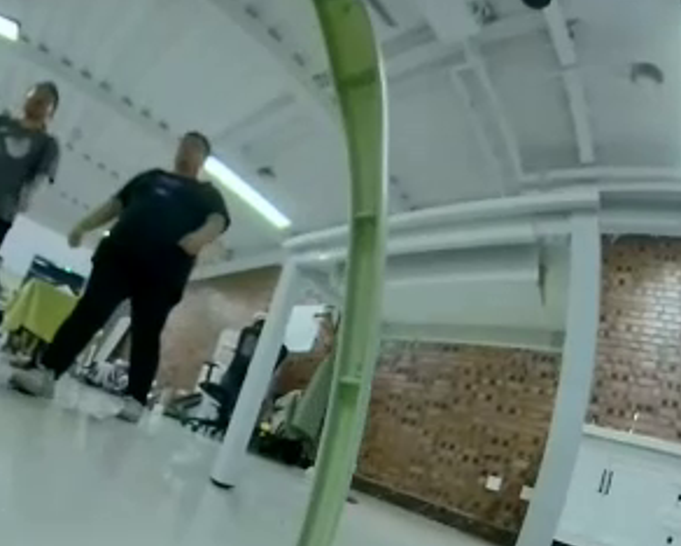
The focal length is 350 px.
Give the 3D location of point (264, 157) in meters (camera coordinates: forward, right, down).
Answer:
(3.813, -0.732, -1.230)

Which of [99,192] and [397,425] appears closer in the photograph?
[397,425]

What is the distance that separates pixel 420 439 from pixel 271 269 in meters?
2.939

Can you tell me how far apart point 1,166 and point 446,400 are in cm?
325.0

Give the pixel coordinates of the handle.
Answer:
(355,220)

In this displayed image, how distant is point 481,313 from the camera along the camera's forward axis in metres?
1.019

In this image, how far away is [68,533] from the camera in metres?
0.224

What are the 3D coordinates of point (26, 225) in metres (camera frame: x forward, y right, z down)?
(4.683, -5.078, -1.255)

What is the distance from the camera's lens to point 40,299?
2068 mm

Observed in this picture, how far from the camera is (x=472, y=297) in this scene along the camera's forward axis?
2.997ft

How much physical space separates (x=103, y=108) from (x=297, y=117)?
1922mm

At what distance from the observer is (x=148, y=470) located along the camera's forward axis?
65.0 centimetres

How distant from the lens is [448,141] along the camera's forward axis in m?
3.196

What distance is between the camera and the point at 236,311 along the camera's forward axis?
4655 mm

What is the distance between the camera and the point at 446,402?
2.733 metres

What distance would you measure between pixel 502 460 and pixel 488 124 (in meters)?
2.317

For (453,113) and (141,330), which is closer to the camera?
(141,330)

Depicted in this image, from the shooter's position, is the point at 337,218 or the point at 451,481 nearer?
the point at 451,481
